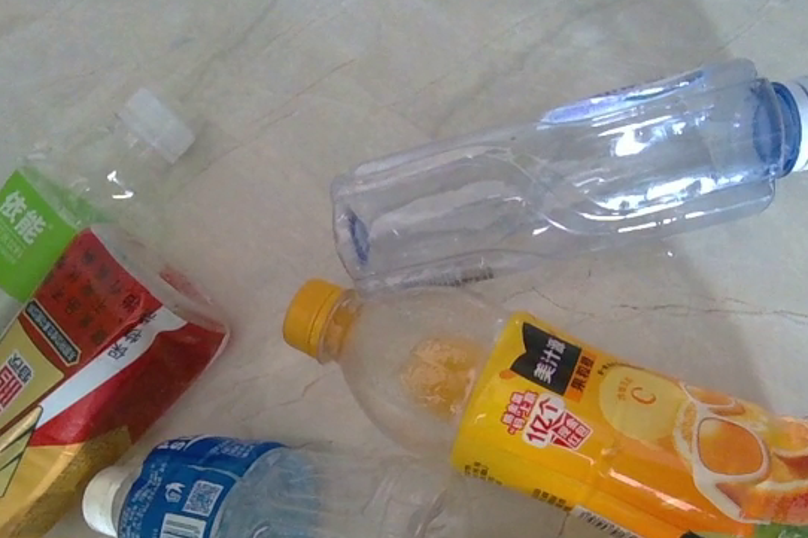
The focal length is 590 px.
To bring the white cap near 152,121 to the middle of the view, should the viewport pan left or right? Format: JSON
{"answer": "left"}
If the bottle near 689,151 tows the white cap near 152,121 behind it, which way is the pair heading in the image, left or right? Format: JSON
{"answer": "right"}
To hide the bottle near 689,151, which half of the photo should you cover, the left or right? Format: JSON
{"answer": "right"}
